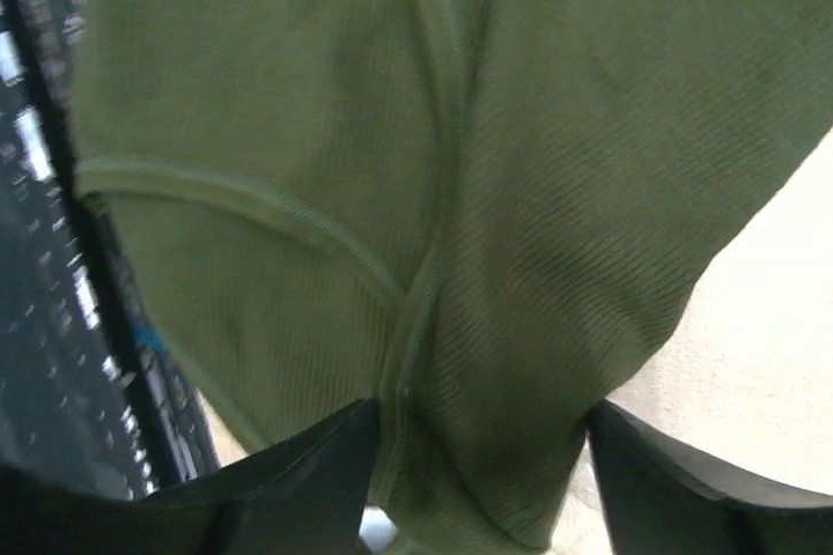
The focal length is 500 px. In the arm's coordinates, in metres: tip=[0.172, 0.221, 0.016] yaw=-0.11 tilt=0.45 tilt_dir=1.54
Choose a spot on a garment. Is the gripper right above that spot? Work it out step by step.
Garment: pixel (429, 191)
Spot straight below the gripper: (480, 407)
Offset right in the picture ≈ -0.013 m
Offset up in the picture ≈ 0.062 m
Picture right, in the arm's axes = (cos(yaw), sin(yaw)) = (cos(-0.11), sin(-0.11)) = (0.994, -0.110)
Picture up, in the arm's axes = (-sin(yaw), cos(yaw)) = (0.110, 0.994)
Move = offset right × picture right + offset up × picture up = -0.013 × (0.994, -0.110) + 0.062 × (0.110, 0.994) = (-0.006, 0.063) m
Goal = tip + move = (0.172, 0.221) + (-0.006, 0.063) = (0.166, 0.284) m
Length of the move = √((-0.006)² + 0.063²) = 0.063 m
Lined up (within 0.02 m)? 0.063 ≥ 0.02, so no
